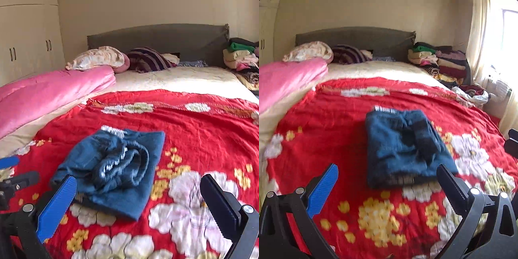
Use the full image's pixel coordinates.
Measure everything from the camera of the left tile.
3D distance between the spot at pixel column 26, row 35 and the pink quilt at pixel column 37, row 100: 213.9 centimetres
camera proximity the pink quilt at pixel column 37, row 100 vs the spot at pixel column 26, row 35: the pink quilt at pixel column 37, row 100
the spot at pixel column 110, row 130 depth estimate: 38.8 centimetres
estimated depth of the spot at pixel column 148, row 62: 150.9 centimetres
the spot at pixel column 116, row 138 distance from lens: 34.0 centimetres
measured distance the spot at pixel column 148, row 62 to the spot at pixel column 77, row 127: 128.6 centimetres
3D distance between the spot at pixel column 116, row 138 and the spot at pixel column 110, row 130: 5.4 centimetres
